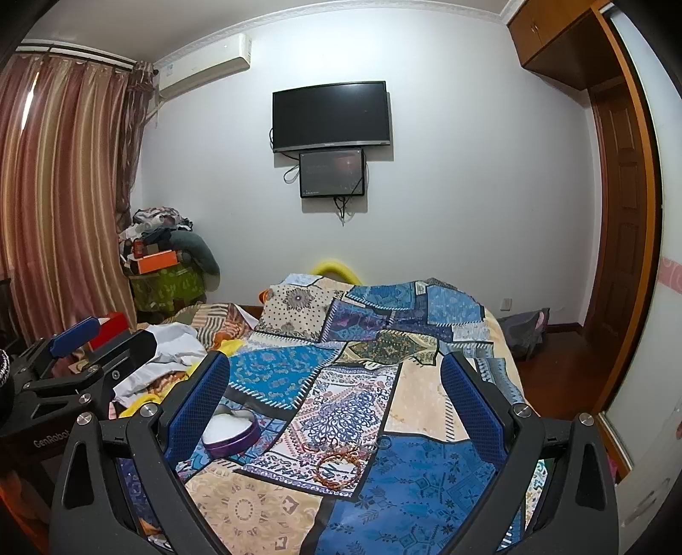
The surface at (477,396) has a depth from the camera of 0.3 feet.
Measured from the camera, the surface at (311,221) is 5.4 feet away.
From the viewpoint of this photo, the surface at (302,496) is 0.7 feet away.
The distance from the camera to the surface at (255,114) is 4.9 feet.
The estimated depth of the surface at (167,264) from the camera is 4.8 feet.
The surface at (325,273) is at a depth of 5.6 feet.
